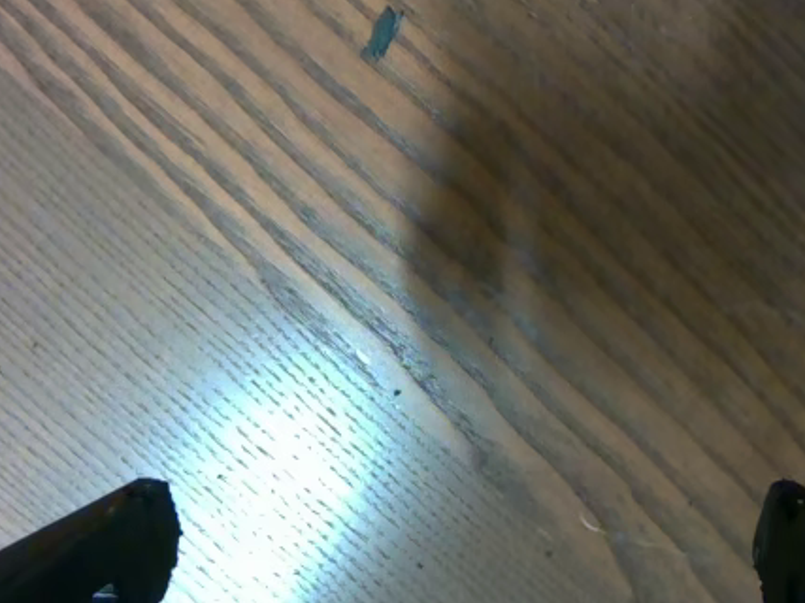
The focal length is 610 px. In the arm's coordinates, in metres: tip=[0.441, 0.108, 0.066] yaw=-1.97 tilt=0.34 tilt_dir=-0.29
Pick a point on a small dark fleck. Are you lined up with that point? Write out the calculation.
Small dark fleck: pixel (385, 27)
Going straight down, the gripper lands at: (461, 383)
Gap right in the picture ≈ -0.022 m
Gap up in the picture ≈ 0.098 m
Picture right, in the arm's axes = (cos(yaw), sin(yaw)) = (cos(-1.97), sin(-1.97)) = (-0.389, -0.921)
Picture up, in the arm's axes = (-sin(yaw), cos(yaw)) = (0.921, -0.389)
Move = gap right × picture right + gap up × picture up = -0.022 × (-0.389, -0.921) + 0.098 × (0.921, -0.389) = (0.099, -0.018) m
Target = tip + move = (0.441, 0.108) + (0.099, -0.018) = (0.540, 0.090) m
Distance to move = √(0.099² + (-0.018)²) = 0.101 m
Lined up (within 0.02 m)? 0.101 ≥ 0.02, so no
